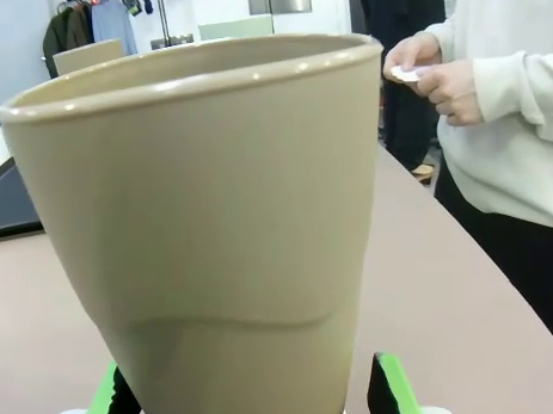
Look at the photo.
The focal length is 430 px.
> which is deeper the spot at column 363, row 98 or the spot at column 535, row 343
The spot at column 535, row 343.
> which is deeper the spot at column 534, row 412 or the spot at column 160, row 376
The spot at column 534, row 412.
> which is deeper the spot at column 307, row 239 or the spot at column 343, row 354
The spot at column 343, row 354.
> What is the direct line distance between the spot at column 535, row 343 and the spot at column 363, row 98?
20.6 centimeters.
